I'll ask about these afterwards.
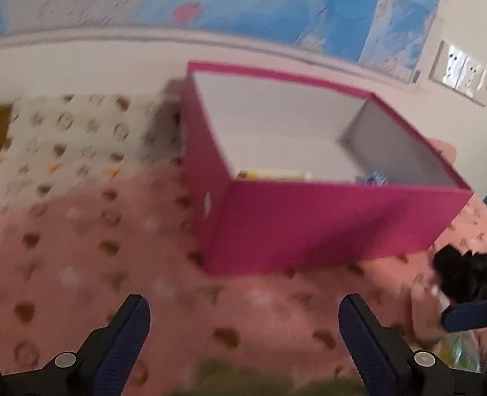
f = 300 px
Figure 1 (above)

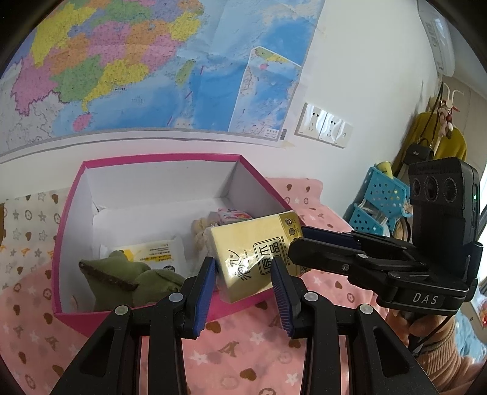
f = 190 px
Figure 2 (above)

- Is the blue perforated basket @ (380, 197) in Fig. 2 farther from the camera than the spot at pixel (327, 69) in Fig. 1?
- Yes.
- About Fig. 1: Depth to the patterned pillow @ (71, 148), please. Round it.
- Approximately 32 cm.
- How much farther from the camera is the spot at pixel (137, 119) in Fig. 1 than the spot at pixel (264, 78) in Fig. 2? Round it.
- 8 cm.
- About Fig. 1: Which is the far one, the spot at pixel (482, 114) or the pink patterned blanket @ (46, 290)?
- The spot at pixel (482, 114).
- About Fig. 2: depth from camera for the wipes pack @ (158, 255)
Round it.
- Approximately 22 cm.
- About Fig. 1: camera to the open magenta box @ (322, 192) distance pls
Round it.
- Approximately 19 cm.
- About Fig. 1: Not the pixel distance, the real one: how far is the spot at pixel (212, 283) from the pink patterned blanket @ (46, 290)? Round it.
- Approximately 13 cm.
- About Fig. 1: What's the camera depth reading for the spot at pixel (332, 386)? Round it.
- Approximately 18 cm.
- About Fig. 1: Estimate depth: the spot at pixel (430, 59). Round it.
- Approximately 42 cm.
